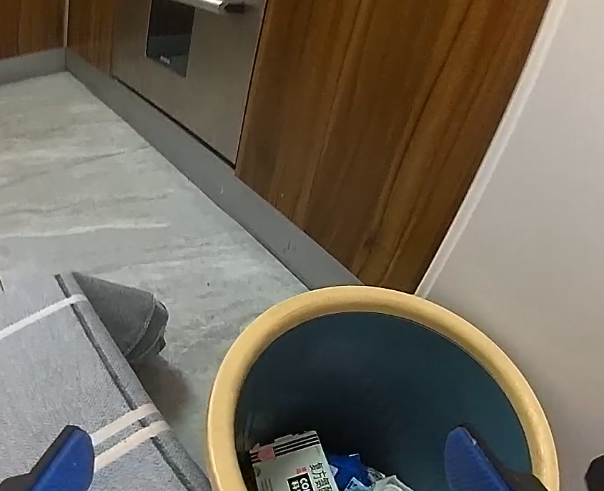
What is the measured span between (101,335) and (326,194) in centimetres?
40.5

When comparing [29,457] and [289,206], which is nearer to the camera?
[29,457]

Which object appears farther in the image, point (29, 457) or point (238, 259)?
point (238, 259)

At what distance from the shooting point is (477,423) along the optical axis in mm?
339

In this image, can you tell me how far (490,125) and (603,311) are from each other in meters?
0.227

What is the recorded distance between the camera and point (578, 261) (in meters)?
0.294

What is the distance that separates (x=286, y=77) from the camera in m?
0.619

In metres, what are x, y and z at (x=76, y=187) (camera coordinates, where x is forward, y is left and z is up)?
(0.823, 0.459, 0.133)

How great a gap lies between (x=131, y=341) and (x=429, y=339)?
0.922 feet

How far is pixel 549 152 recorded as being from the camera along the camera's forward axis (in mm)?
292

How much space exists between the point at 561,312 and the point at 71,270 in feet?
2.212

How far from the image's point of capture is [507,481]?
2.99 inches

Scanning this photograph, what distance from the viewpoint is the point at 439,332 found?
0.355m

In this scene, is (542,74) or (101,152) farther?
(101,152)

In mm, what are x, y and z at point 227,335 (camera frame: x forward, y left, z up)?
(622, 107, -129)

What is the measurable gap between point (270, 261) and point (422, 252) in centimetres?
31.2

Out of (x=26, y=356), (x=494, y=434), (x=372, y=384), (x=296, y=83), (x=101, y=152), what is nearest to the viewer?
(x=26, y=356)

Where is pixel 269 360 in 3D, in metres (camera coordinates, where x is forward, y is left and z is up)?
(0.308, 0.023, -0.082)

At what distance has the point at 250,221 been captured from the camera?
80.1 cm

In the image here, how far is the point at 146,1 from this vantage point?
83.8 cm

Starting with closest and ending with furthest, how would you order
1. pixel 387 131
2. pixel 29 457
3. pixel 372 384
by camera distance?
1. pixel 29 457
2. pixel 372 384
3. pixel 387 131

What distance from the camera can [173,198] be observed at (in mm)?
860

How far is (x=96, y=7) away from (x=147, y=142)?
49.4 cm
